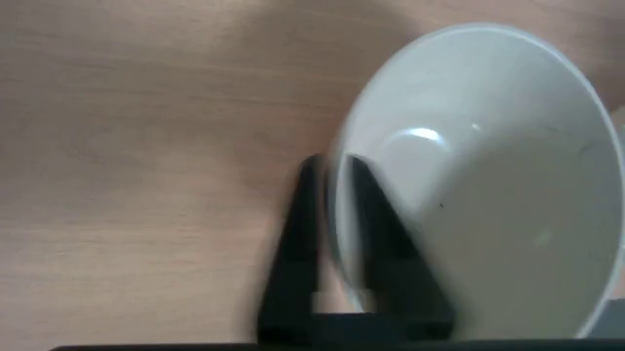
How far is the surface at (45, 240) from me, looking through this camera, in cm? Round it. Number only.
13
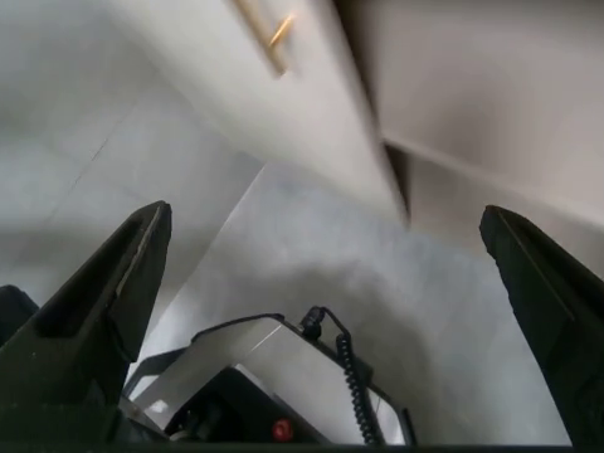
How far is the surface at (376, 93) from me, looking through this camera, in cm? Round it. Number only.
45
